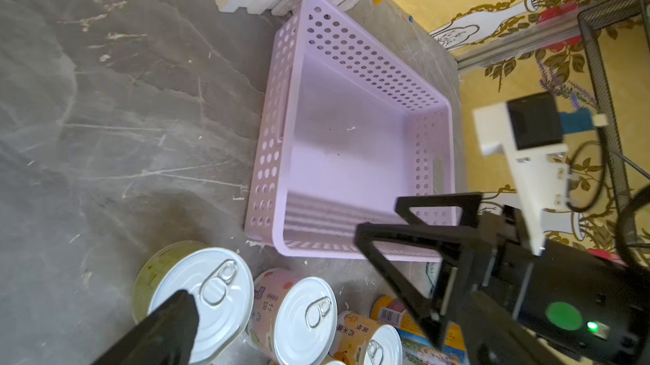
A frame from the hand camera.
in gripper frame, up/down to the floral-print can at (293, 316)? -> Should be 15.4 centimeters down.
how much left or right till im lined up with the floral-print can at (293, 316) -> It comes to 2.8 centimeters to the left.
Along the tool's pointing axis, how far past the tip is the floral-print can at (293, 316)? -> 9.9 centimeters in the pointing direction.
